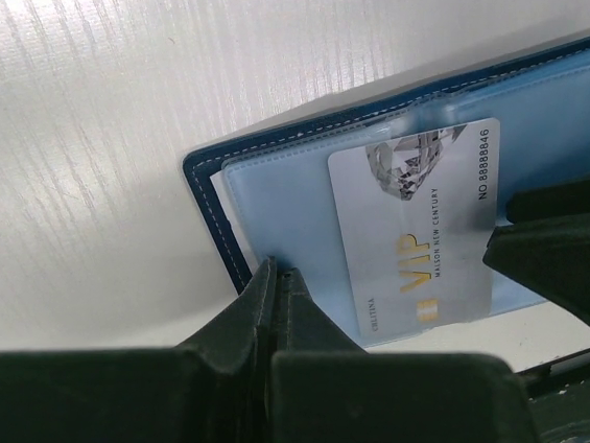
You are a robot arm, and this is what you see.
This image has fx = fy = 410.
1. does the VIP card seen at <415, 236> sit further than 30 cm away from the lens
no
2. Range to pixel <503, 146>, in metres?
0.132 m
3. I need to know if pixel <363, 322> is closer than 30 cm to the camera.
yes
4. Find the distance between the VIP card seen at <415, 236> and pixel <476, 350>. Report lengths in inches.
3.9 in
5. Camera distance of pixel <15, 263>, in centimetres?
13.3 cm
